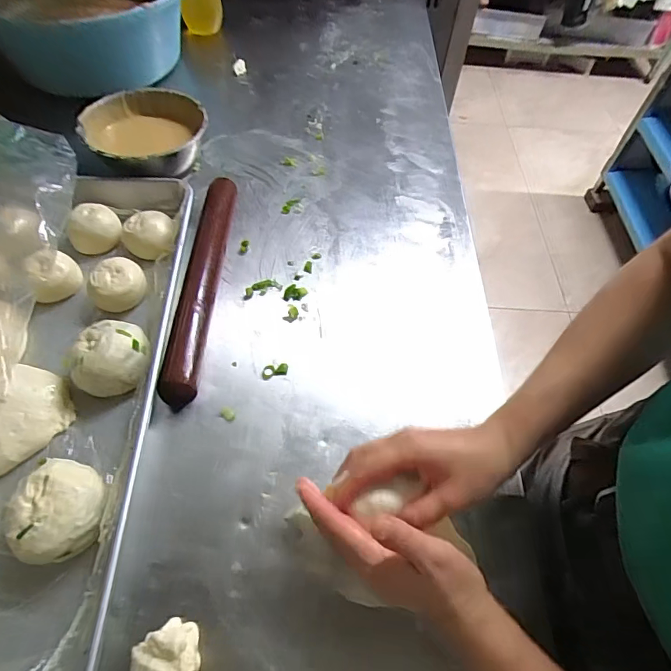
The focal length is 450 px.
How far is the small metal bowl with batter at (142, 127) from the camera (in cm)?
65.9
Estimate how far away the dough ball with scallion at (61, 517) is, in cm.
37.9
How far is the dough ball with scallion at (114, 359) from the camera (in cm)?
46.2
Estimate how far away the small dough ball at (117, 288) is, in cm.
51.9
